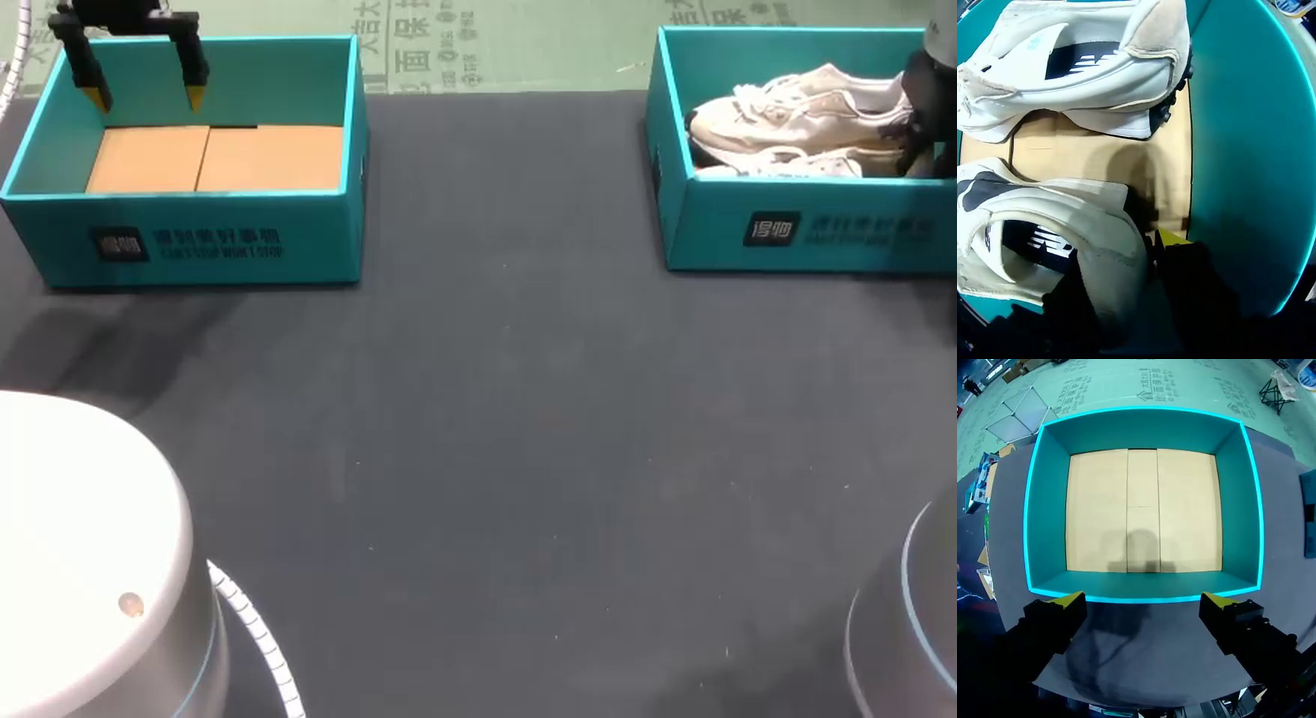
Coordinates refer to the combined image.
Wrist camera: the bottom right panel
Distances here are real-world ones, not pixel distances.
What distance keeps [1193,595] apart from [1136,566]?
0.153 meters

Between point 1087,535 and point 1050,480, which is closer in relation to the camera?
point 1050,480

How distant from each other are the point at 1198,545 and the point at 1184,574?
70 millimetres

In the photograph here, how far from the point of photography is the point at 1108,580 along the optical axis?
10.87 inches

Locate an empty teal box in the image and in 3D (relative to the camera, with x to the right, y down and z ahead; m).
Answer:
[1142, 509], at (0.011, -0.061, 0.324)

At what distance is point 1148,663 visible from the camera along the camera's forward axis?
34.1 cm

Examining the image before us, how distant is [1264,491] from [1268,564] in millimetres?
202

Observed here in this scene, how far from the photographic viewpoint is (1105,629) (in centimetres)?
34.5

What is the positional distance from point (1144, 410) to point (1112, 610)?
405mm

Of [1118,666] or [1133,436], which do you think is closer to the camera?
[1133,436]

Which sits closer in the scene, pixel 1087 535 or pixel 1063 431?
pixel 1063 431

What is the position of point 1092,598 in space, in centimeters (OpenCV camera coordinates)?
(-6.0, 8.0, 19.7)

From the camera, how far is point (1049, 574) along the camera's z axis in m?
0.261

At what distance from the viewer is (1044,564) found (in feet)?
0.815

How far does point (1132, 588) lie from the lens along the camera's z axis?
23.4cm

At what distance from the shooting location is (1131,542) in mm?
327

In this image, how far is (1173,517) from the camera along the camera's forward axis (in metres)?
0.321

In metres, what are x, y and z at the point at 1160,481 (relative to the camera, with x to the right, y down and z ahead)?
(0.049, -0.120, 0.320)
